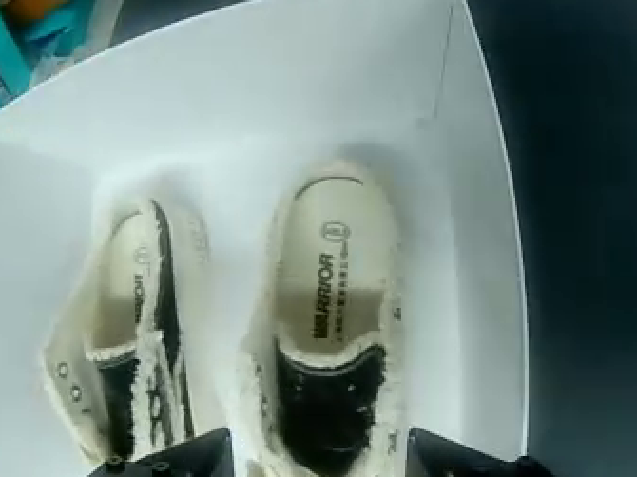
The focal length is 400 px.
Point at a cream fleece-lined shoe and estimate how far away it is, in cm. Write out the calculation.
Position in the image: (329, 356)
Edges: (237, 368), (400, 362)
Span in pixels = sqrt((400 - 237)**2 + (368 - 362)**2) = 163 px
Actual span ~ 7.8 cm
Depth = focal length * actual span / span in pixels = 400 * 7.8 / 163 = 19.1 cm
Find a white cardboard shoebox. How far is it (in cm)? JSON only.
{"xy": [246, 69], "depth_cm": 18.5}
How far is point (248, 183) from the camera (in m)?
0.28
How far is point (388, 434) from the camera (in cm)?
17.7
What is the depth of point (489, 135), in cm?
13.0
